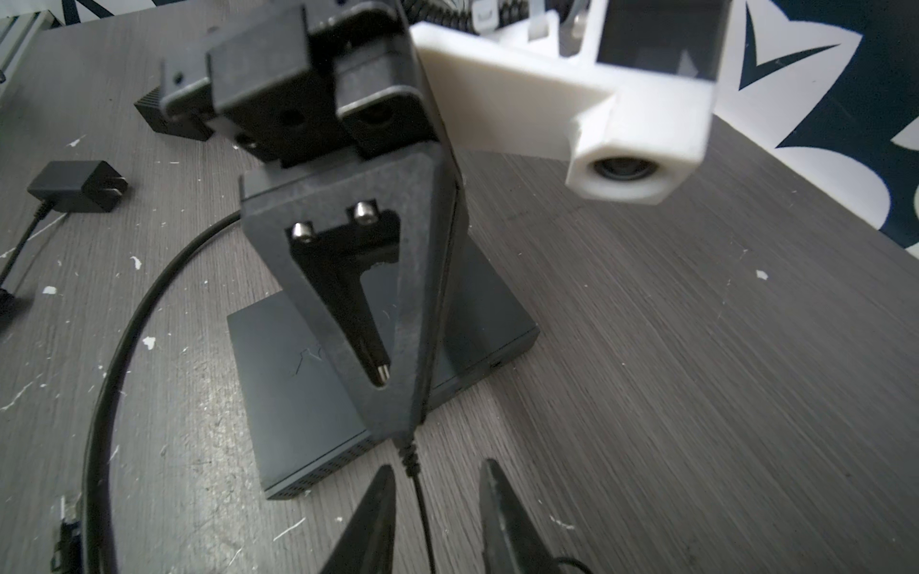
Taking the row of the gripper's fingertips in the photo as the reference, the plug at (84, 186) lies above it.
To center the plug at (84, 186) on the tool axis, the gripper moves 29.1 centimeters to the left and 4.0 centimeters up.
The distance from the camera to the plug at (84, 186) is 26.5 centimeters.
